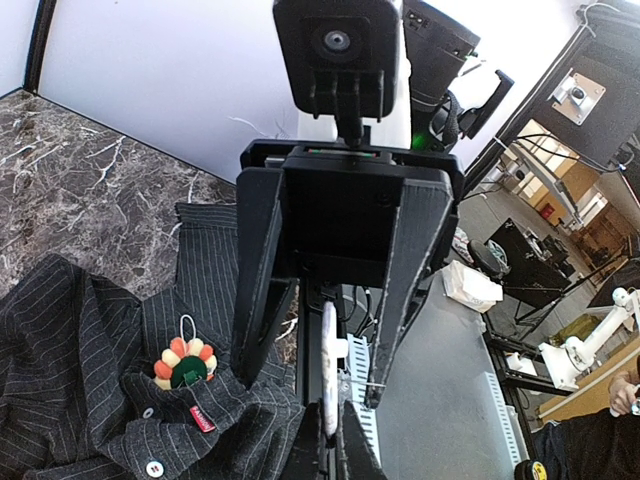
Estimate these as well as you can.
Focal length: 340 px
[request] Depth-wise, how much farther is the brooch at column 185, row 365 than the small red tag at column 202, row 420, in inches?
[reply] Around 3.3 in
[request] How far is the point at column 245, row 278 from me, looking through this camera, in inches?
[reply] Around 4.4 in
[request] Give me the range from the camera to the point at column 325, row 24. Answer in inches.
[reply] Around 3.3 in
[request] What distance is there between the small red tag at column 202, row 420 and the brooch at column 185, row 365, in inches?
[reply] Around 3.7 in
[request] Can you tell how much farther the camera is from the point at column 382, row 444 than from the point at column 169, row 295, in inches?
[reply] Around 2.4 in
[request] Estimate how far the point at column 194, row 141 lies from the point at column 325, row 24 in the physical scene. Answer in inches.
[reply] Around 25.4 in
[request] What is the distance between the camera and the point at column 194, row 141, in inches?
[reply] Around 26.1 in
